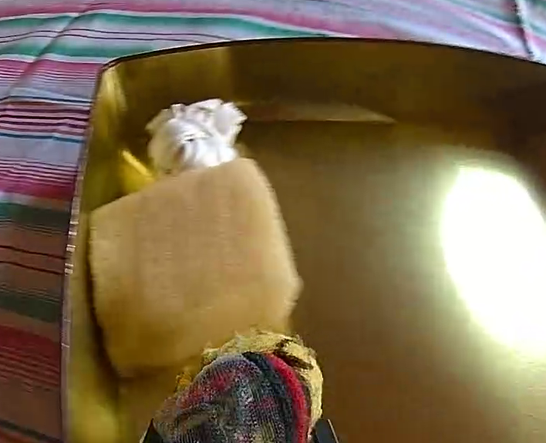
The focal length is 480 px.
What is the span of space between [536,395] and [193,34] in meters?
0.289

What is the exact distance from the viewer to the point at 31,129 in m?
0.244

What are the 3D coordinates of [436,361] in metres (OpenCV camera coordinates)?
(0.067, 0.054, 0.177)

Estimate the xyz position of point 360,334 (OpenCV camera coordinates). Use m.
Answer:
(0.035, 0.044, 0.182)

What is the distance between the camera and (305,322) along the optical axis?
18.3 centimetres

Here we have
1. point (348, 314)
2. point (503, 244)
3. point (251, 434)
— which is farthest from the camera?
point (503, 244)

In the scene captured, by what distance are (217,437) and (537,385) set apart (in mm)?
152

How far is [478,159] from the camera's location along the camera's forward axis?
0.251 meters

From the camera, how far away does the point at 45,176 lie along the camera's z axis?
0.223 metres

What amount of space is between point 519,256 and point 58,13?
35.7 cm

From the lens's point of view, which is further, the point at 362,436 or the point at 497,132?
the point at 497,132

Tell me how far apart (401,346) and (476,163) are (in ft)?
0.408

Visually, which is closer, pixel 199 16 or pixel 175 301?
pixel 175 301

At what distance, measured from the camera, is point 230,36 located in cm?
30.2

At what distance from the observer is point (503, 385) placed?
0.173 m

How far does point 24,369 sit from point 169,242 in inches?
3.20

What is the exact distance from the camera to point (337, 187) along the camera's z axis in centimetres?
22.6

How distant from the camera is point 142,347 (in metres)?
0.143

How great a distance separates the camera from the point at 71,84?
26.7cm

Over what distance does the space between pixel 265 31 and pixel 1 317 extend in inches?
9.51

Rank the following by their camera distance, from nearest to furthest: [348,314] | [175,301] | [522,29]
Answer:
[175,301] < [348,314] < [522,29]

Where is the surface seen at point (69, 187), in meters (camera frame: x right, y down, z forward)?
(-0.100, -0.019, 0.220)
